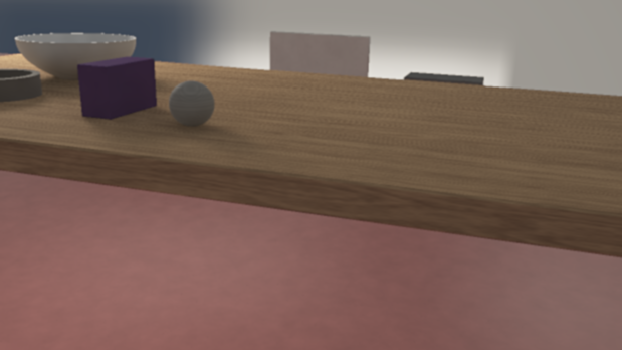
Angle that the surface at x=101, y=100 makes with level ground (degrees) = 90 deg
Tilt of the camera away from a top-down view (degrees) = 73 deg
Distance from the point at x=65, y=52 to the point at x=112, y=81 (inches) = 8.5 inches
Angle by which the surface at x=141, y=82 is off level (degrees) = 90 deg
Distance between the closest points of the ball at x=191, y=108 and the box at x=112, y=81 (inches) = 2.5 inches
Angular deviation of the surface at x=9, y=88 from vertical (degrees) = 0 deg
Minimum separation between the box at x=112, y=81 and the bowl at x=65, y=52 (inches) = 5.4 inches
